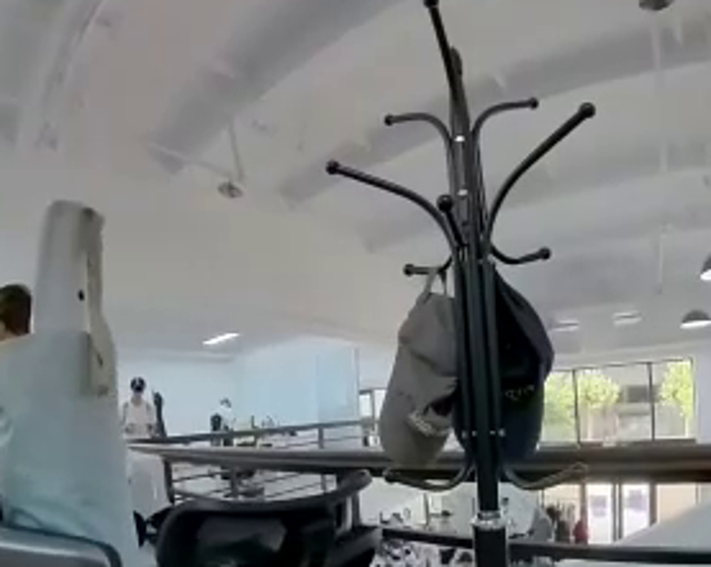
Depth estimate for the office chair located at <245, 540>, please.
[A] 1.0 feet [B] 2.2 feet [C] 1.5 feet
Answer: [C] 1.5 feet
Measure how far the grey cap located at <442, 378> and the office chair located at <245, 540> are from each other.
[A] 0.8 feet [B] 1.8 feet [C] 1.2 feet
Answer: [C] 1.2 feet
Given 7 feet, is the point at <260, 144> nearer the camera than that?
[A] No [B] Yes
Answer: [A] No
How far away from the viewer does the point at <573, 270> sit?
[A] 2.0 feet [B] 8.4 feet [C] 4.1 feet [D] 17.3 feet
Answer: [D] 17.3 feet
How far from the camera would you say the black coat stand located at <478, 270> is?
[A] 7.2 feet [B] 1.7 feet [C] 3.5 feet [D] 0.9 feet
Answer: [B] 1.7 feet
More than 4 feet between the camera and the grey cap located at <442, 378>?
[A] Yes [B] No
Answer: [B] No
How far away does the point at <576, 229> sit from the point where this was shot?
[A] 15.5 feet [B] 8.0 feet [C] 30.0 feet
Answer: [A] 15.5 feet
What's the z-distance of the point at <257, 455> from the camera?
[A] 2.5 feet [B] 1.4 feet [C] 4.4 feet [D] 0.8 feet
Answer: [C] 4.4 feet
